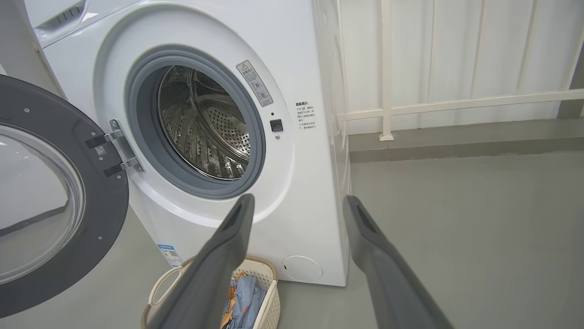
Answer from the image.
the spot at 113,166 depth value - 50 cm
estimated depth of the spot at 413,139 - 110 cm
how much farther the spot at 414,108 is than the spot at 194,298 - 95 cm
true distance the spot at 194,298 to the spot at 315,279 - 57 cm
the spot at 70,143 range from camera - 43 cm
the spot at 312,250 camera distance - 51 cm
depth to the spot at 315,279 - 56 cm
